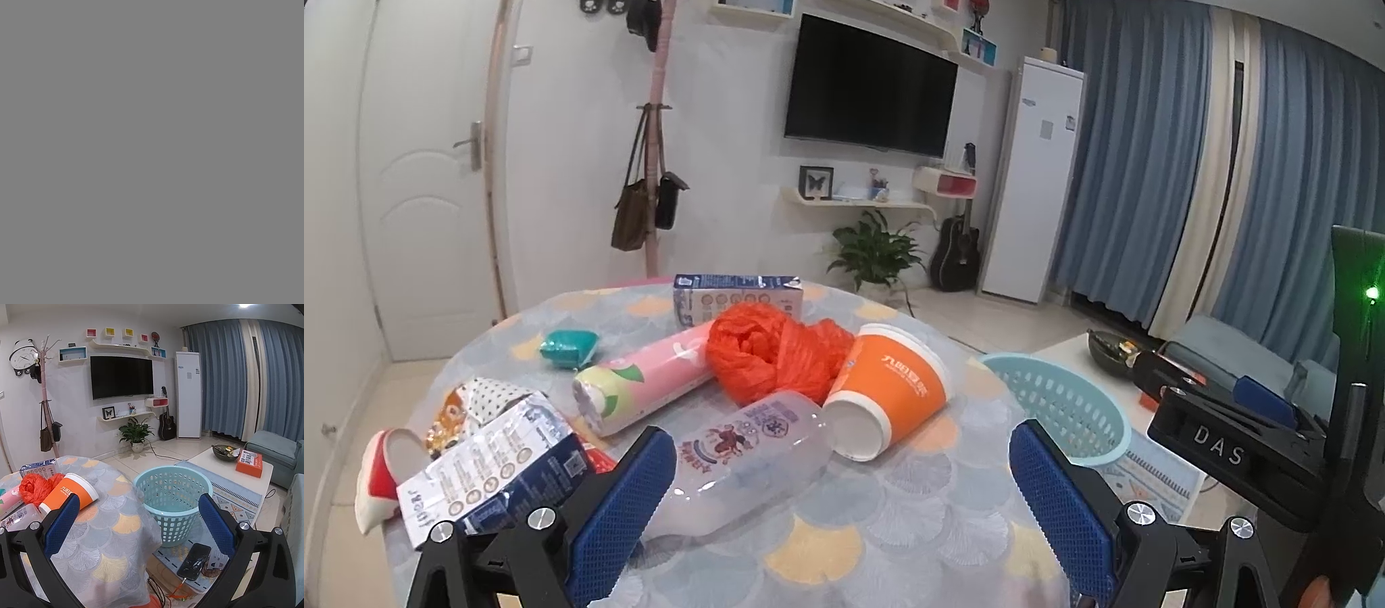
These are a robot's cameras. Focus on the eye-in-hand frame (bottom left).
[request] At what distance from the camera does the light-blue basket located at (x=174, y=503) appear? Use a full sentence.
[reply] Measured from the camera, the light-blue basket located at (x=174, y=503) is 2.0 ft away.
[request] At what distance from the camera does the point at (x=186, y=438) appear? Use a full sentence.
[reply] Measured from the camera, the point at (x=186, y=438) is 9.1 ft away.
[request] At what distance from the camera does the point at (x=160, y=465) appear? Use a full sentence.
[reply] Measured from the camera, the point at (x=160, y=465) is 6.2 ft away.
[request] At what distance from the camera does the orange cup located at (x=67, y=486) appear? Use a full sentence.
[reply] Measured from the camera, the orange cup located at (x=67, y=486) is 0.9 ft away.
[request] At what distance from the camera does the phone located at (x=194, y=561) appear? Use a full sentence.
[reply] Measured from the camera, the phone located at (x=194, y=561) is 1.3 ft away.
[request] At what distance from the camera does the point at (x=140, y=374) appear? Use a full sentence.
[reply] Measured from the camera, the point at (x=140, y=374) is 6.5 ft away.
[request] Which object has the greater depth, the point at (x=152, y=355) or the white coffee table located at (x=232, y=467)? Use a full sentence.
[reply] In terms of distance to the camera, between the point at (x=152, y=355) and the white coffee table located at (x=232, y=467) the larger belongs to the point at (x=152, y=355).
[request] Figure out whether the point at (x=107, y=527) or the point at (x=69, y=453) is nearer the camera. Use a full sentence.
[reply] Between the point at (x=69, y=453) and the point at (x=107, y=527), the one closer to the camera is the point at (x=107, y=527).
